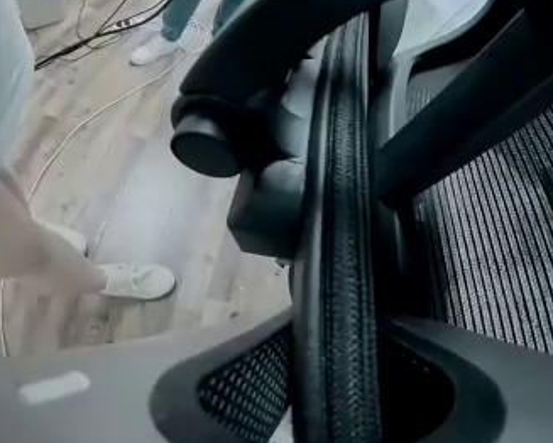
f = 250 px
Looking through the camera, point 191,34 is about 134 centimetres away.
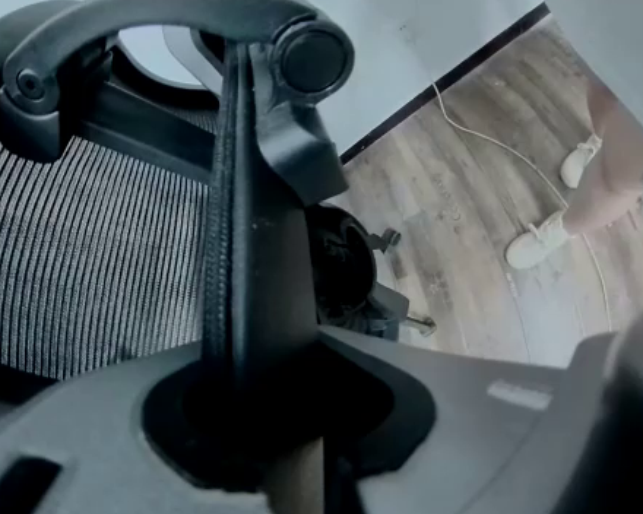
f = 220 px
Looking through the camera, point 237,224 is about 7 centimetres away.
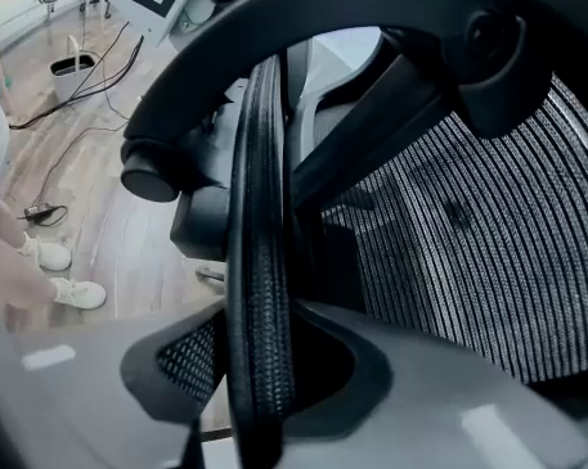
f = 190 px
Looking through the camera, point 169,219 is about 91 centimetres away.
